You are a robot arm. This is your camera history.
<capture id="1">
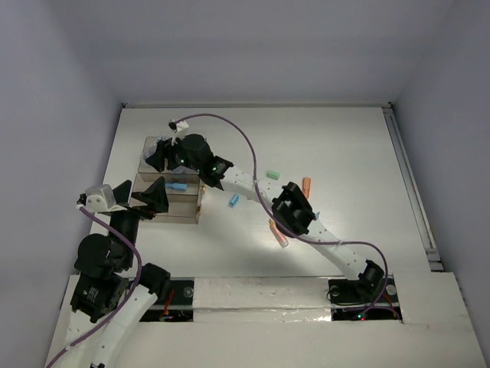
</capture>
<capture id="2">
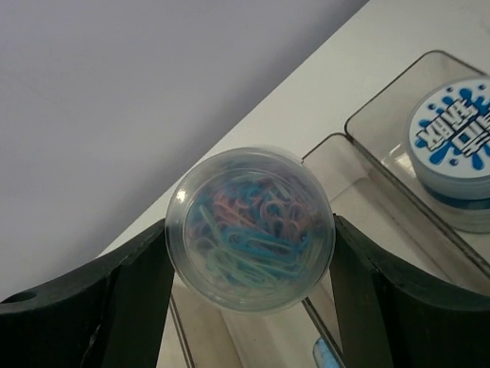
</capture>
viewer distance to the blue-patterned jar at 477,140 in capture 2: 172 millimeters
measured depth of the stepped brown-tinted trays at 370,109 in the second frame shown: 229 millimeters
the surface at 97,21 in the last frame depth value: 302 millimeters
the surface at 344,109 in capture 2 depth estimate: 318 millimeters
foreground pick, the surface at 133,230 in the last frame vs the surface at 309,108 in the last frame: the surface at 309,108 in the last frame
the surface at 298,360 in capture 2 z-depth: 243 millimeters
